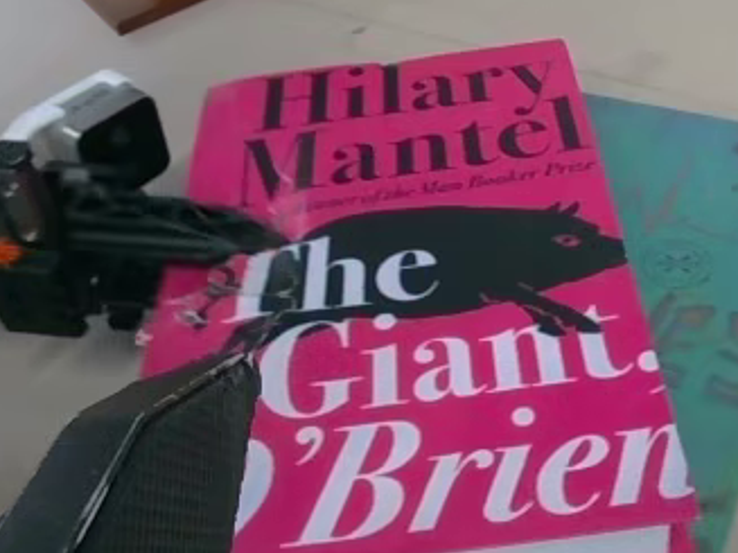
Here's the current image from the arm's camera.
Comparing the spot at pixel column 675, row 123 with the spot at pixel column 495, row 292, the object at greater depth is the spot at pixel column 675, row 123.
The distance between the lens and the spot at pixel column 260, row 104 is 0.380 m.
Seen from the camera, the spot at pixel column 292, row 420 lies at a depth of 0.259 m.
Of the spot at pixel column 143, row 391 and the spot at pixel column 240, row 215, the camera is closer to the spot at pixel column 143, row 391.
Straight-line distance, the spot at pixel column 240, row 215 to the spot at pixel column 111, row 195: 0.046 m.
The distance between the lens and the spot at pixel column 111, row 195 is 0.326 m.
The direct distance between the spot at pixel column 495, row 292 and the spot at pixel column 143, row 391 works out to 0.201 m.
